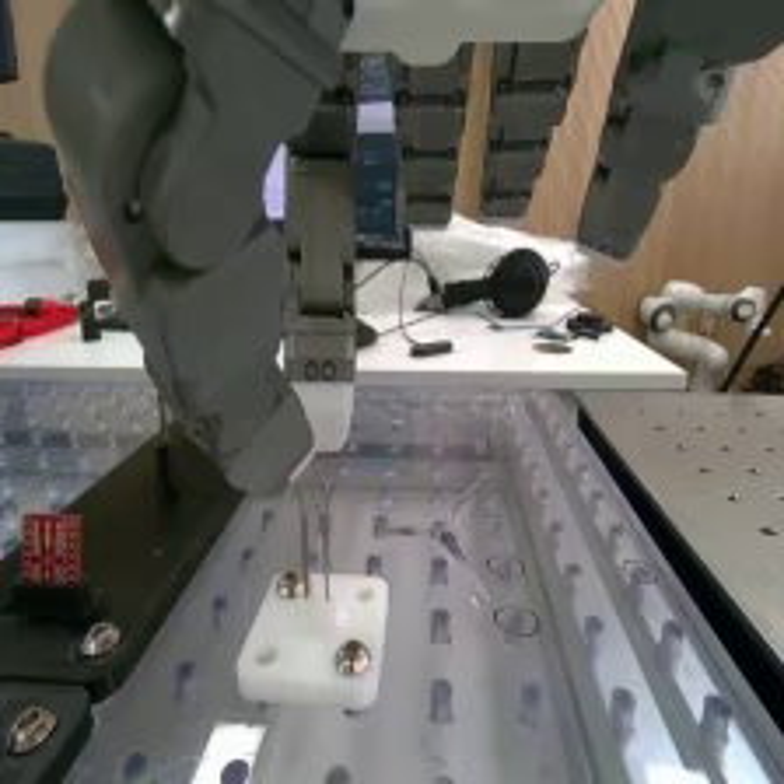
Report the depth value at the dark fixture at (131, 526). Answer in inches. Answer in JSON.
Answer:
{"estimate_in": 7.6}
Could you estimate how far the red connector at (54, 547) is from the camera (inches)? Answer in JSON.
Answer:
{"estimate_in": 6.0}
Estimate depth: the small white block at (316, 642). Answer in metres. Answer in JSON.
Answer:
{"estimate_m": 0.141}
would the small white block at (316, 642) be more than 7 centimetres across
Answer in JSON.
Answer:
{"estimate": false}
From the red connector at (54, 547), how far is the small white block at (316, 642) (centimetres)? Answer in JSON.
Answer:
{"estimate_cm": 9.0}
